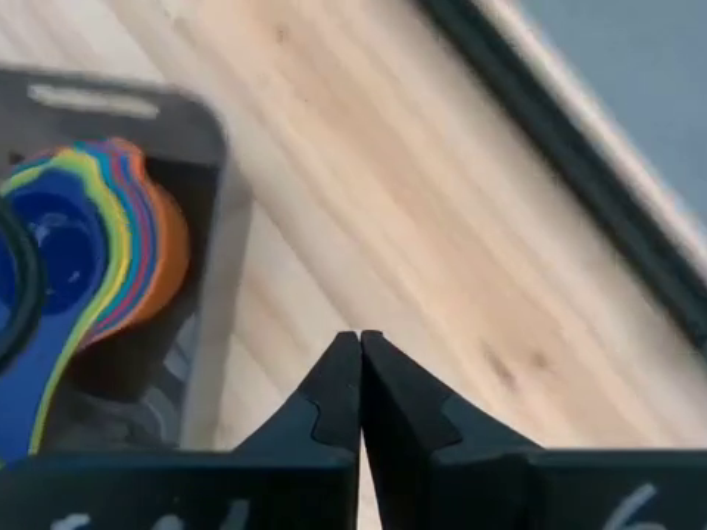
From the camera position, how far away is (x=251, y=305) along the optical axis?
255 mm

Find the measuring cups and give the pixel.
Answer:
(71,280)

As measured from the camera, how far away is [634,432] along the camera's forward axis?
0.254m

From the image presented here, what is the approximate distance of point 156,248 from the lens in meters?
0.210

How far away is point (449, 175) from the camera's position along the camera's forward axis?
25.9cm

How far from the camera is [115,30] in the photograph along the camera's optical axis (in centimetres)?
26.1

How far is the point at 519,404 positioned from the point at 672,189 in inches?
5.37

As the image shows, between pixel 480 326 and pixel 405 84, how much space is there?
0.136 meters

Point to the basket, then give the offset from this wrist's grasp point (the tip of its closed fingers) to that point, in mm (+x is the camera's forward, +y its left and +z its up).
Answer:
(218, 140), offset (148, 77, 88)

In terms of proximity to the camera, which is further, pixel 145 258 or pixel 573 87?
pixel 573 87

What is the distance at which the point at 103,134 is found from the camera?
256 millimetres

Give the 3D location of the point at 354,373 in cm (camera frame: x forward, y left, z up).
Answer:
(8.1, 0.0, -1.8)

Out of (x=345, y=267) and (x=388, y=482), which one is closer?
(x=388, y=482)

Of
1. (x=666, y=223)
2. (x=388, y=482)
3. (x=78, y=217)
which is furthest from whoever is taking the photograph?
(x=666, y=223)

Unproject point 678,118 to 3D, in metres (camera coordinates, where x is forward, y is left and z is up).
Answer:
(0.259, -0.168, 0.076)

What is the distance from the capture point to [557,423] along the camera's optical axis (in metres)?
0.254

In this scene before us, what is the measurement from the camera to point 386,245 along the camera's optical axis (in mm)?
257

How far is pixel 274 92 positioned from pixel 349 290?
117 millimetres

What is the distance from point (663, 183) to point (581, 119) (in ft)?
0.178
